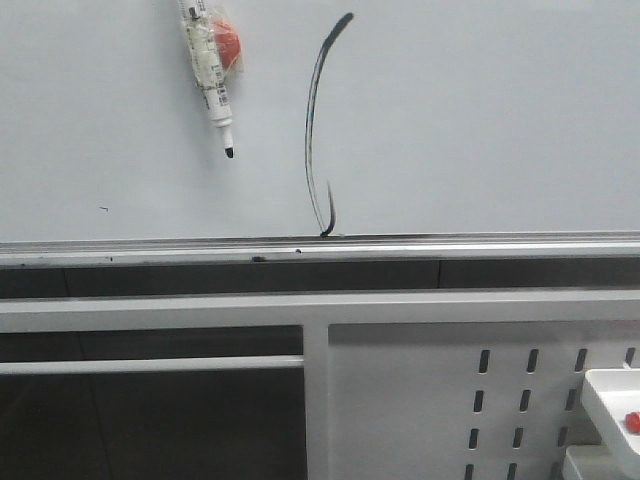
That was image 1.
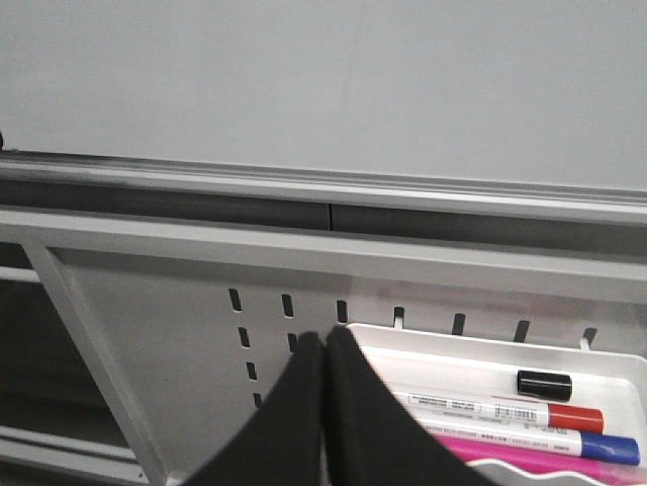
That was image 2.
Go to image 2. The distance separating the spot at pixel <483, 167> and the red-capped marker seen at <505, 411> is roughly 16.0 cm.
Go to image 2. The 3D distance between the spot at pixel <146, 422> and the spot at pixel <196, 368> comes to 12.3 cm.
